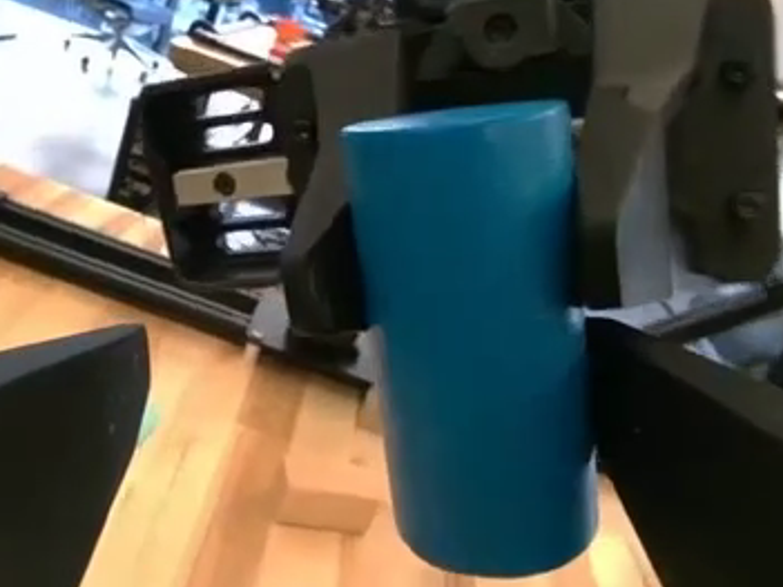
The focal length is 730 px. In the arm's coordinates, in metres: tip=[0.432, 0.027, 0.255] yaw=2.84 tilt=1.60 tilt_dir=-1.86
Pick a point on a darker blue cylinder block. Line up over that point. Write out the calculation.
Darker blue cylinder block: pixel (467, 333)
Going straight down, the gripper lands at: (359, 354)
Offset right in the image ≈ 0.007 m
Offset up in the image ≈ -0.018 m (measured in the arm's xy plane; from this camera angle, the point appears above the landing spot)
Image right, in the arm's axes = (cos(yaw), sin(yaw)) = (cos(2.84), sin(2.84)) = (-0.955, 0.297)
Image up, in the arm's axes = (-sin(yaw), cos(yaw)) = (-0.297, -0.955)
Move = offset right × image right + offset up × image up = 0.007 × (-0.955, 0.297) + (-0.018) × (-0.297, -0.955) = (-0.001, 0.019) m
Target = tip + move = (0.432, 0.027) + (-0.001, 0.019) = (0.431, 0.046) m
Length of the move = √((-0.001)² + 0.019²) = 0.019 m
Lined up before moving (within 0.02 m)? 0.019 < 0.02, so yes
